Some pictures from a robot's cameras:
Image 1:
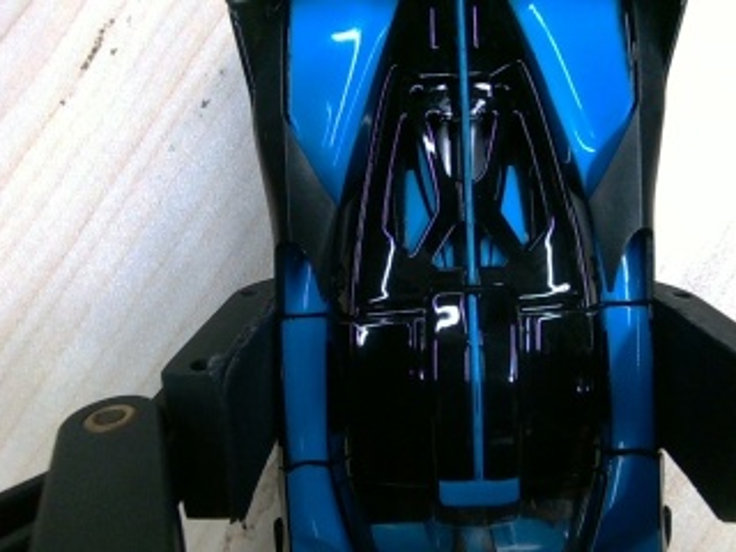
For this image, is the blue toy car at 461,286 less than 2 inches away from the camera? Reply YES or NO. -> NO
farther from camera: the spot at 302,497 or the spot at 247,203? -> spot at 247,203
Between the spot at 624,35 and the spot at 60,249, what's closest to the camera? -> spot at 624,35
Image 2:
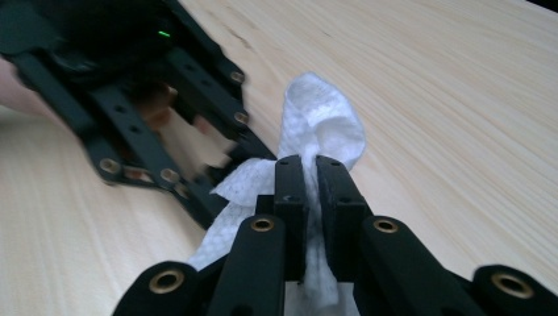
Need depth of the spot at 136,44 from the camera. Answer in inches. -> 5.0
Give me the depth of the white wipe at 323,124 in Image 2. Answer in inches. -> 5.7
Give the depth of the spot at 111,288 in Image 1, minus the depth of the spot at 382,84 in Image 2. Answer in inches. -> -5.7
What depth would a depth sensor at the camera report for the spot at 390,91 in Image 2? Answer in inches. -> 9.9
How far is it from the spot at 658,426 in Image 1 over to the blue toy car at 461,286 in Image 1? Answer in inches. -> 1.6
